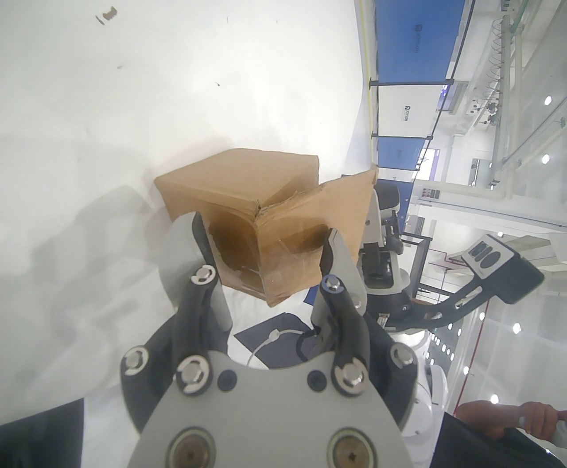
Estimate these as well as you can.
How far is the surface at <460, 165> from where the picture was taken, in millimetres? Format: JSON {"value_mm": 4967}
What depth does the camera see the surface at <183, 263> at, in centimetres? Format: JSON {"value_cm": 9.4}
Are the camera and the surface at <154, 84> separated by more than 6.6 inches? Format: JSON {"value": false}
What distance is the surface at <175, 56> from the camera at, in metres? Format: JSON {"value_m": 0.125}
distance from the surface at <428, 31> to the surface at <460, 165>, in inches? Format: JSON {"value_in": 154.3}
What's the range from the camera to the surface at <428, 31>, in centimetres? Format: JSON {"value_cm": 224.4}
